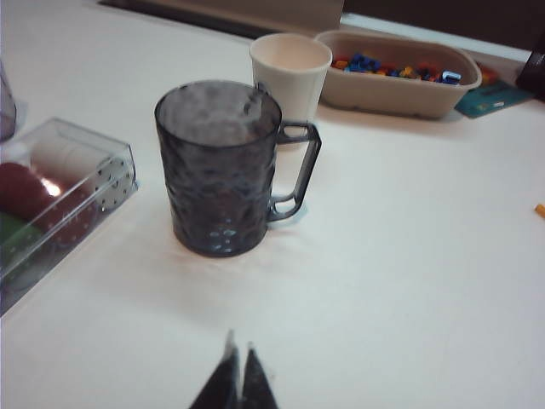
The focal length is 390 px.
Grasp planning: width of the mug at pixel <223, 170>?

10.2cm

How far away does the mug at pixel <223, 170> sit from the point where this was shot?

22.2cm

